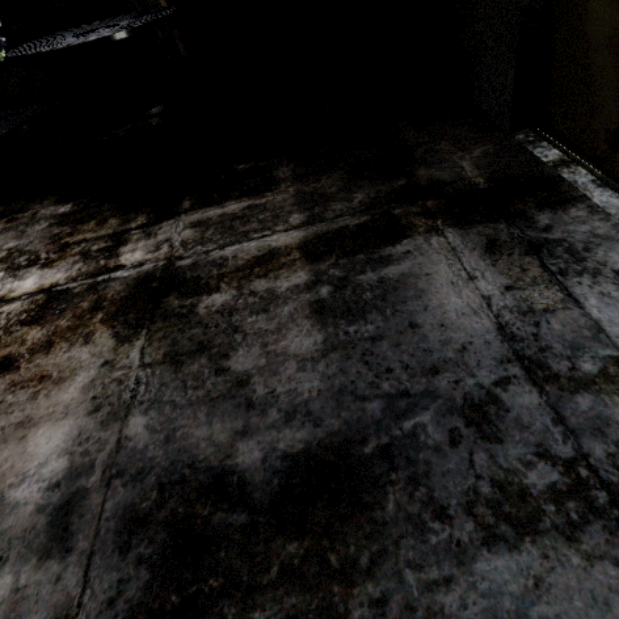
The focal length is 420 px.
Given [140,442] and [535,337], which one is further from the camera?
[140,442]

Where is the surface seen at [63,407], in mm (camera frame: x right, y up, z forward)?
(-1811, -715, 3367)

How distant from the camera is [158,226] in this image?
509 centimetres

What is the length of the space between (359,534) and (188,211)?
4159 mm

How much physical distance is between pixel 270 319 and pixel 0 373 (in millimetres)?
2345

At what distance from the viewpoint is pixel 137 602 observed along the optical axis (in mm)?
2273

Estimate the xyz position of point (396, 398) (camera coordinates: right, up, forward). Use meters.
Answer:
(0.57, -0.56, 2.68)

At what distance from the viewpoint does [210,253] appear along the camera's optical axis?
14.4 ft

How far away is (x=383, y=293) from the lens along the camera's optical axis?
3.38 metres

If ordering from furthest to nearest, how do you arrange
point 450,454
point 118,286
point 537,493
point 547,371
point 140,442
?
point 118,286
point 140,442
point 547,371
point 450,454
point 537,493

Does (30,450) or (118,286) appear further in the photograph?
(118,286)

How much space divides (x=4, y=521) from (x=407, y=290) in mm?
3044

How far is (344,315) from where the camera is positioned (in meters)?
3.32

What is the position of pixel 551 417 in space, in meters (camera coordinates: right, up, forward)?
(1.40, -0.62, 2.33)

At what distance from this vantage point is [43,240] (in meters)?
5.48

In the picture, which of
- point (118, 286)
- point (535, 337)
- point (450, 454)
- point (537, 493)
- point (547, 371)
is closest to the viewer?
point (537, 493)

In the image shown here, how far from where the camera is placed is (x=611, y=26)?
3.17 metres

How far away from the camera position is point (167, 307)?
3933 millimetres

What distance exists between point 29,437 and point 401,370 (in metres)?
2.68

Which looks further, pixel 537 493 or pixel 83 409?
pixel 83 409

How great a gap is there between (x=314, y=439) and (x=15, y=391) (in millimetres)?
2566

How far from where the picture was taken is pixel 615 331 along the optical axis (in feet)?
8.53

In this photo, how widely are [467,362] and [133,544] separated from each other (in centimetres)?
224
